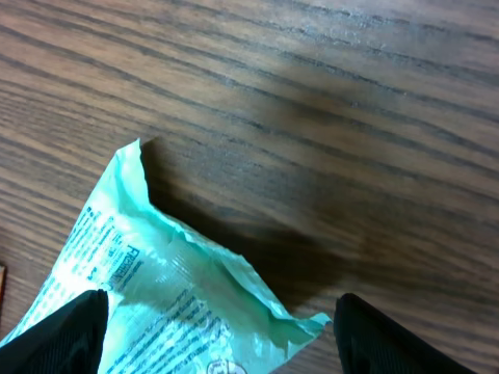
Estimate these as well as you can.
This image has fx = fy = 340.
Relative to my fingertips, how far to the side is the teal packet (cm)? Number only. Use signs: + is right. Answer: -0.6
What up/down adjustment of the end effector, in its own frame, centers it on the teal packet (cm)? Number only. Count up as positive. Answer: -0.4
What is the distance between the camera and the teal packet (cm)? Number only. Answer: 9.6
